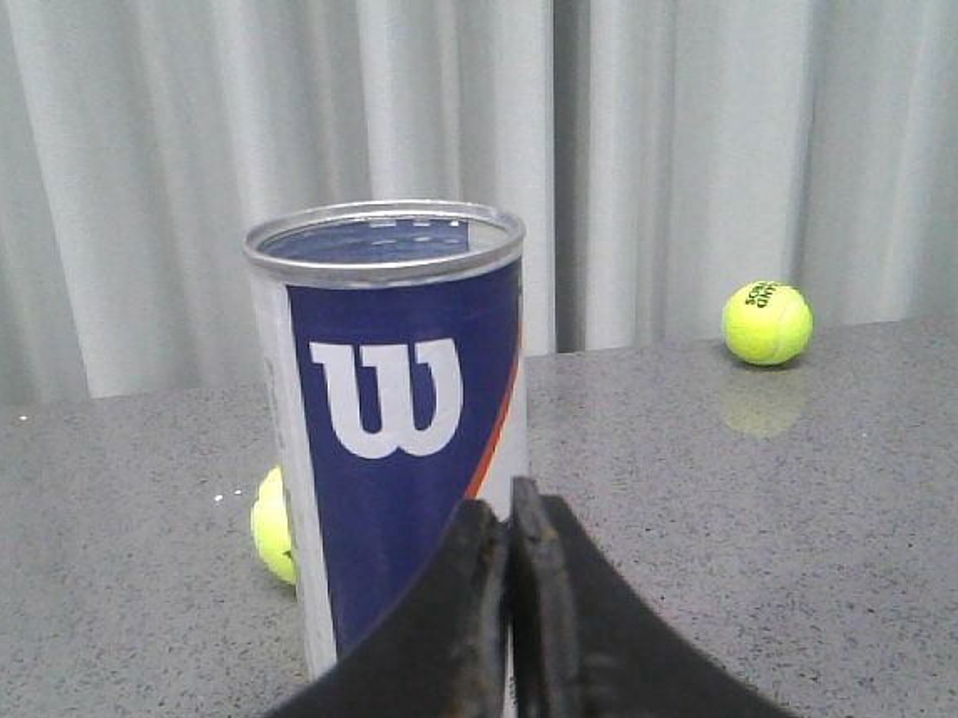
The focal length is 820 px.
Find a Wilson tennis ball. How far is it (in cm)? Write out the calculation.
Location: (766, 318)
Edge pixels: (723, 323), (811, 323)
Size in pixels = 811 - 723 = 88 px
Actual size: about 6.5 cm
Distance = focal length * actual size / size in pixels = 820 * 6.5 / 88 = 60.6 cm
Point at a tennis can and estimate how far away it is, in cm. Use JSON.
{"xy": [388, 300], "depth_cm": 18.8}
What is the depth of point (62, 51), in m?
0.55
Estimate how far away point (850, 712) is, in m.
0.33
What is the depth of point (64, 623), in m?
0.39
